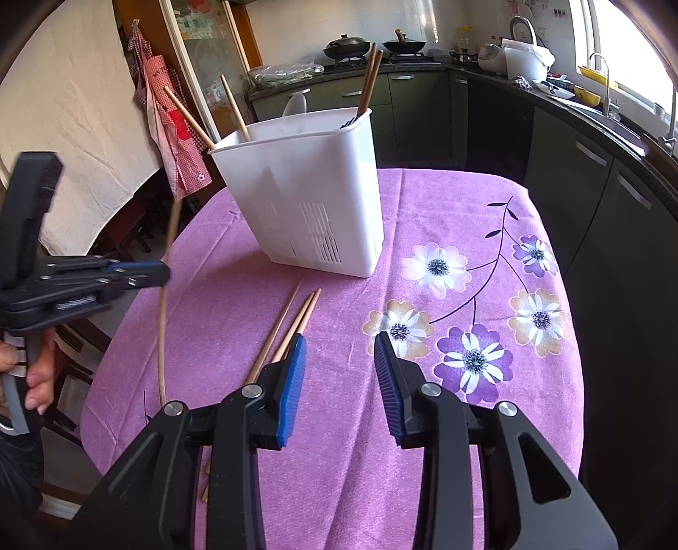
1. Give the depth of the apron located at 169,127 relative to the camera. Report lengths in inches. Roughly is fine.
34 inches
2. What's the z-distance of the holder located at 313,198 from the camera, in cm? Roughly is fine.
20 centimetres
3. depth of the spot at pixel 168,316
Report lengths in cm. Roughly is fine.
30 centimetres
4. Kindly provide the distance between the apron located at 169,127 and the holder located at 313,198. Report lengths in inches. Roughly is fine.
47 inches
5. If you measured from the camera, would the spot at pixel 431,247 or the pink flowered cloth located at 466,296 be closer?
the pink flowered cloth located at 466,296
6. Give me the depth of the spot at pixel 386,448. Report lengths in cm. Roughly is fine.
16 centimetres
